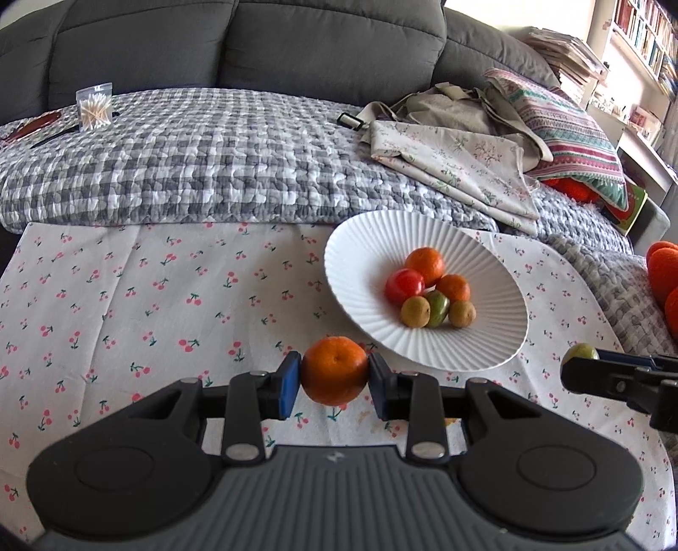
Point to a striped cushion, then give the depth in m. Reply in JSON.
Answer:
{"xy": [568, 127], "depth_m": 0.507}

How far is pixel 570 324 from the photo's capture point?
324 mm

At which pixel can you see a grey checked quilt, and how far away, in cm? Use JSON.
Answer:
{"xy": [212, 161], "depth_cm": 34.3}

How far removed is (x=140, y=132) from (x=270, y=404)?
445 mm

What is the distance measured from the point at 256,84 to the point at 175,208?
0.545 metres

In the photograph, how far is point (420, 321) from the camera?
26.6 centimetres

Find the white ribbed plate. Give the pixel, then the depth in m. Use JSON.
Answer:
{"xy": [365, 250], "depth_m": 0.324}

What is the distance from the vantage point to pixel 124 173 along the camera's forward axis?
306 millimetres

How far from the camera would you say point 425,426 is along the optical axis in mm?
70

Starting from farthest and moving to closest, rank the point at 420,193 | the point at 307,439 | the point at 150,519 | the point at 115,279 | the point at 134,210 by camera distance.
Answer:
the point at 420,193 → the point at 134,210 → the point at 115,279 → the point at 307,439 → the point at 150,519

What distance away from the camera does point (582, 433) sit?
5.3 centimetres

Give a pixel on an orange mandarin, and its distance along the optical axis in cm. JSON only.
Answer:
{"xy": [335, 370], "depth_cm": 13.4}

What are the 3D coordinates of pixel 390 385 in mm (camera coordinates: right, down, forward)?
(19, 35, 105)

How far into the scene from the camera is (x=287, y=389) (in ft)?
0.356

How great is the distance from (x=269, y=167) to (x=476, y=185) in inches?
13.12

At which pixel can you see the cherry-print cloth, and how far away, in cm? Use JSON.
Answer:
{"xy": [148, 297], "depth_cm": 25.8}

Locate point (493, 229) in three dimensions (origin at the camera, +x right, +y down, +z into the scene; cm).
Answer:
(23.5, -8.3, 41.9)

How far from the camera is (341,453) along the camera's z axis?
60 mm

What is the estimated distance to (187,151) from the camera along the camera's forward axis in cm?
34.0

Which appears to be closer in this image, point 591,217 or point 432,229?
point 432,229

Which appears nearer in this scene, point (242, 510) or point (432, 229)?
point (242, 510)
